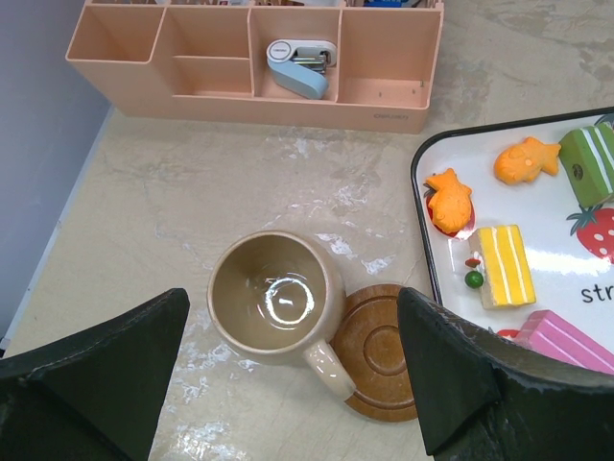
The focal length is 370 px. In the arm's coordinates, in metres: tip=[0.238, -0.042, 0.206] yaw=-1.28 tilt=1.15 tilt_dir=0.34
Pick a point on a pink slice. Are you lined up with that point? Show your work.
Pink slice: at (567, 341)
Spot straight below the gripper: (316, 320)
Gap right in the image ≈ 0.183 m
Gap up in the image ≈ -0.014 m
Image right, in the arm's axes = (cos(yaw), sin(yaw)) = (cos(-1.28), sin(-1.28)) = (0.287, -0.958)
Image up, in the arm's axes = (-sin(yaw), cos(yaw)) = (0.958, 0.287)
Move = gap right · image right + gap up · image up = 0.183 · (0.287, -0.958) + (-0.014) · (0.958, 0.287) = (0.039, -0.179) m
Target = tip + move = (0.238, -0.042) + (0.039, -0.179) = (0.277, -0.221) m
Distance to move = √(0.039² + (-0.179)²) = 0.183 m
Lined up (within 0.02 m)? 0.183 ≥ 0.02, so no
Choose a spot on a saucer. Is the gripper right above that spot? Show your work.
Saucer: at (383, 350)
Spot straight below the gripper: (316, 320)
Gap right in the image ≈ 0.049 m
Gap up in the image ≈ -0.018 m
Image right, in the arm's axes = (cos(yaw), sin(yaw)) = (cos(-1.28), sin(-1.28)) = (0.287, -0.958)
Image up, in the arm's axes = (-sin(yaw), cos(yaw)) = (0.958, 0.287)
Move = gap right · image right + gap up · image up = 0.049 · (0.287, -0.958) + (-0.018) · (0.958, 0.287) = (-0.003, -0.052) m
Target = tip + move = (0.238, -0.042) + (-0.003, -0.052) = (0.235, -0.094) m
Distance to move = √((-0.003)² + (-0.052)²) = 0.052 m
Lined up (within 0.02 m)? 0.052 ≥ 0.02, so no
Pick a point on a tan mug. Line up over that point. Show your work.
Tan mug: at (272, 293)
Spot straight below the gripper: (316, 320)
Gap right in the image ≈ -0.045 m
Gap up in the image ≈ 0.030 m
Image right, in the arm's axes = (cos(yaw), sin(yaw)) = (cos(-1.28), sin(-1.28)) = (0.287, -0.958)
Image up, in the arm's axes = (-sin(yaw), cos(yaw)) = (0.958, 0.287)
Move = gap right · image right + gap up · image up = -0.045 · (0.287, -0.958) + 0.030 · (0.958, 0.287) = (0.016, 0.052) m
Target = tip + move = (0.238, -0.042) + (0.016, 0.052) = (0.254, 0.010) m
Distance to move = √(0.016² + 0.052²) = 0.054 m
Lined up before the move (within 0.02 m)? 0.054 ≥ 0.02, so no
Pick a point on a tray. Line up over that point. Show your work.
Tray: at (422, 222)
Spot straight below the gripper: (316, 320)
Gap right in the image ≈ 0.088 m
Gap up in the image ≈ 0.088 m
Image right, in the arm's axes = (cos(yaw), sin(yaw)) = (cos(-1.28), sin(-1.28)) = (0.287, -0.958)
Image up, in the arm's axes = (-sin(yaw), cos(yaw)) = (0.958, 0.287)
Move = gap right · image right + gap up · image up = 0.088 · (0.287, -0.958) + 0.088 · (0.958, 0.287) = (0.110, -0.059) m
Target = tip + move = (0.238, -0.042) + (0.110, -0.059) = (0.348, -0.101) m
Distance to move = √(0.110² + (-0.059)²) = 0.125 m
Lined up before the move (within 0.02 m)? 0.125 ≥ 0.02, so no
